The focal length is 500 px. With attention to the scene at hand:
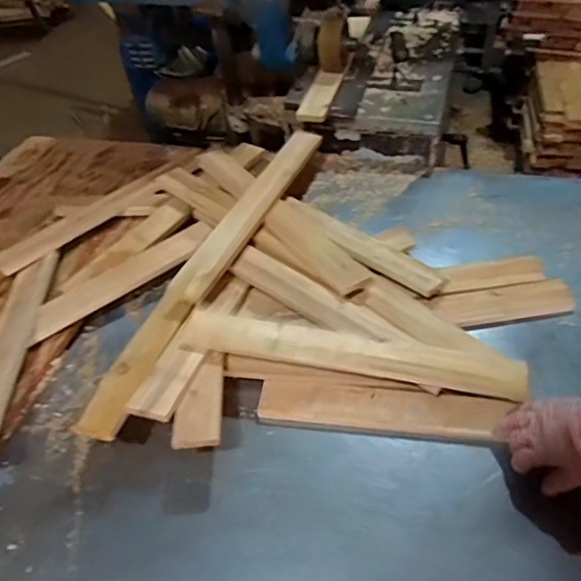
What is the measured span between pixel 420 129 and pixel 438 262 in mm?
309

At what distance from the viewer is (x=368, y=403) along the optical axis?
71.5 cm

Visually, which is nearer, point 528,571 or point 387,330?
point 528,571

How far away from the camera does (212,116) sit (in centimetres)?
147.3

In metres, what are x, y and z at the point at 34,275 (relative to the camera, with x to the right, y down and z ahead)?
(-0.454, -0.025, 0.925)

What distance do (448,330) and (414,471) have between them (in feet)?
0.691

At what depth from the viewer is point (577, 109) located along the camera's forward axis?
58.40 inches

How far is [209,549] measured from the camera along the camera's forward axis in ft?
2.048

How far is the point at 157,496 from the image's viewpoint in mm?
672

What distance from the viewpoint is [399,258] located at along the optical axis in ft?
2.784

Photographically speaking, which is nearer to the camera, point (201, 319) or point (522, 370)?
point (522, 370)

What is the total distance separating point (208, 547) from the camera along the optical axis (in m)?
0.626

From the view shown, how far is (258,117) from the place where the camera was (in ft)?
3.815

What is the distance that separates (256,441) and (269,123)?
2.385ft

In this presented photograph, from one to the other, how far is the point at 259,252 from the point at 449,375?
1.232 ft

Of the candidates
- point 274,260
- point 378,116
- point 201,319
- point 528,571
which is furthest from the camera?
point 378,116

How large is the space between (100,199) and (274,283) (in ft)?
1.545

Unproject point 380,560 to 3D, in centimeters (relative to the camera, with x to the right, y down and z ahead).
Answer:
(11.0, 32.8, 59.0)

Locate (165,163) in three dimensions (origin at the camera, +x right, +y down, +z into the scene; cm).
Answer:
(-27.7, -28.5, 115.8)

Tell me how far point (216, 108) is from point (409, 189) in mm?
701

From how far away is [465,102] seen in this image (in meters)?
2.183

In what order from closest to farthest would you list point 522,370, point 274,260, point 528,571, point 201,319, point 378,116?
point 528,571, point 522,370, point 201,319, point 274,260, point 378,116

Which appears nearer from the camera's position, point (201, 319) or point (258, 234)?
point (201, 319)
